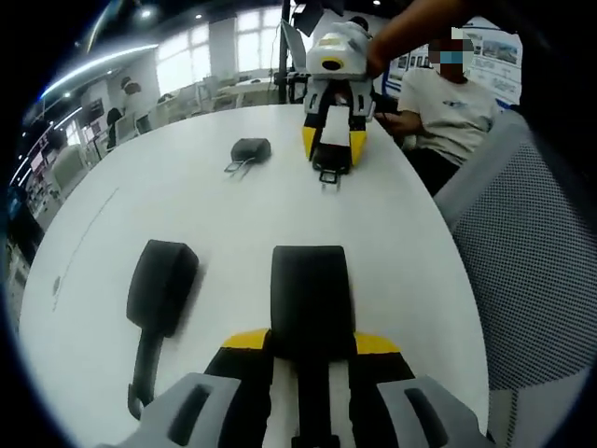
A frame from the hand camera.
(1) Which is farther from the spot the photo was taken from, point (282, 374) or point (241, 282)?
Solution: point (241, 282)
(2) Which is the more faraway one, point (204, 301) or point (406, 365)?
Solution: point (204, 301)
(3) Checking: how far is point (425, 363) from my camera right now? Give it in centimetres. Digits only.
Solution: 10.5
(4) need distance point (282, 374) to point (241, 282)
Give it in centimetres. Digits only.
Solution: 7.8
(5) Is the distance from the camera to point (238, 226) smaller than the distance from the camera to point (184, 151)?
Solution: yep
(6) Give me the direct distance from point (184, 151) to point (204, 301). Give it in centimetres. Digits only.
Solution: 34.3
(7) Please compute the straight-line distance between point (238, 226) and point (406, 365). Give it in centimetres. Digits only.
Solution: 17.8
